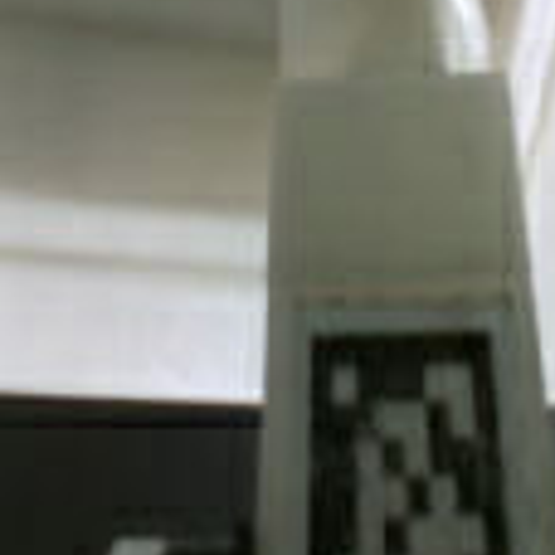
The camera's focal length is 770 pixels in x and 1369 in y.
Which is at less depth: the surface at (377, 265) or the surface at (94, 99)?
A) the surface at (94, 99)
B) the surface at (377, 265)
B) the surface at (377, 265)

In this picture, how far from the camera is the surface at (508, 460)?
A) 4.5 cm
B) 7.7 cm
B) 7.7 cm

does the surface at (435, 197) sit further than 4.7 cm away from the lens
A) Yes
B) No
A) Yes

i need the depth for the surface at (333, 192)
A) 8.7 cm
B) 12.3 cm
A) 8.7 cm

